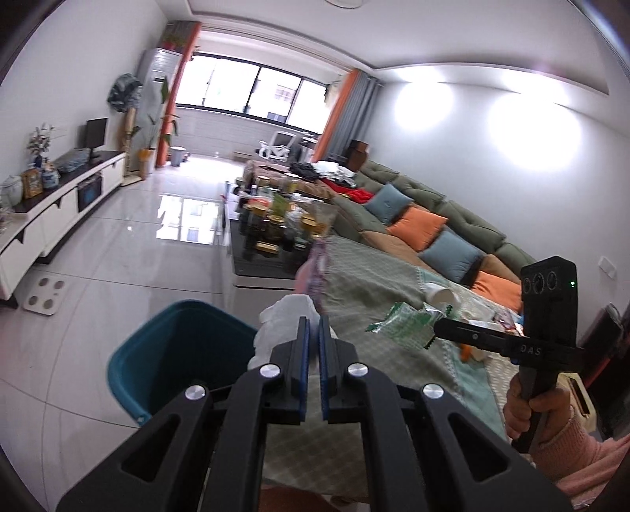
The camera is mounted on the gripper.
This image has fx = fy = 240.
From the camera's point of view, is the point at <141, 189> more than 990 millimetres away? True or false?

True

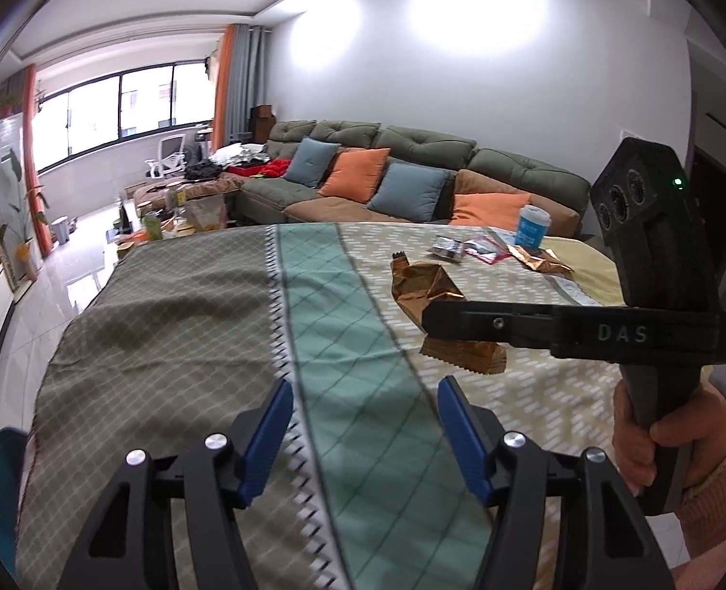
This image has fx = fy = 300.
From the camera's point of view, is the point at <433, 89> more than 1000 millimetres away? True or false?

True

